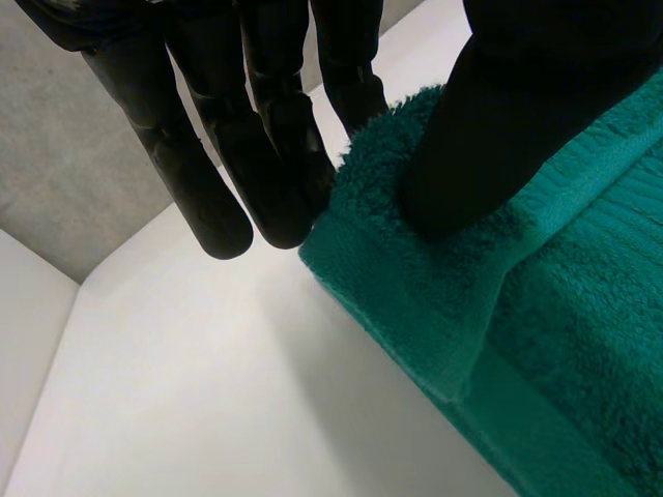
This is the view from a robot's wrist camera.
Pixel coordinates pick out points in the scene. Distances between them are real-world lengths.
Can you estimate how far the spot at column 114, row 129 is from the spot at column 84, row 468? Roughly 44 centimeters.
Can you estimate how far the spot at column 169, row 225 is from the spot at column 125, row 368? Roughly 25 centimeters.
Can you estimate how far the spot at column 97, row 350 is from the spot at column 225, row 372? Roughly 21 centimeters.
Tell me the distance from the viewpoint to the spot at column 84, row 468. Roughly 27 centimeters.
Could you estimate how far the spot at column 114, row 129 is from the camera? Roughly 55 centimeters.
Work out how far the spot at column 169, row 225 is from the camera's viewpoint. Roughly 54 centimeters.
